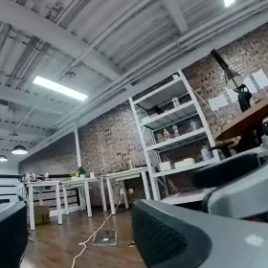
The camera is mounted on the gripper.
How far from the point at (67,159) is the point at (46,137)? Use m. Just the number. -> 1.52
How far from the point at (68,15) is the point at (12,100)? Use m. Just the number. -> 2.21
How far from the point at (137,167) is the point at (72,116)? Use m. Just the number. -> 2.32
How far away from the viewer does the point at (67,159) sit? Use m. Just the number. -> 4.20
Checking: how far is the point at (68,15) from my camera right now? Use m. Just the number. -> 1.70
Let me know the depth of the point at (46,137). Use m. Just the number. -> 4.78
